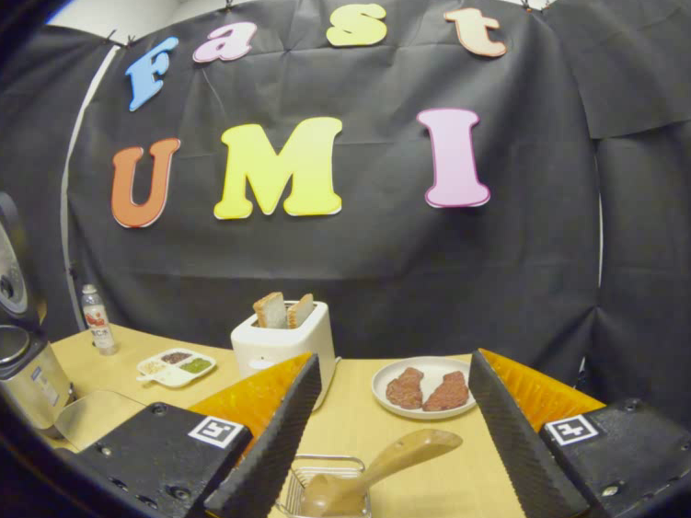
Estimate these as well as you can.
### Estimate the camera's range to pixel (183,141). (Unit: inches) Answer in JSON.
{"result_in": 29.5}

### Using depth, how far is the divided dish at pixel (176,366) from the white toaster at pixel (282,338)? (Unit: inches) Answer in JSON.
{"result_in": 14.0}

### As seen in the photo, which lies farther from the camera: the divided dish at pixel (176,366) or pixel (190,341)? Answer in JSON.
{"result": "pixel (190,341)"}

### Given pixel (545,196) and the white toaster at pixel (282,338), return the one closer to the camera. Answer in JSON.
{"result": "white toaster at pixel (282,338)"}

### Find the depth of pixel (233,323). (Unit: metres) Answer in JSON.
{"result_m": 0.778}

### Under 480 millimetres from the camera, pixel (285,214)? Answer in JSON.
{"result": false}

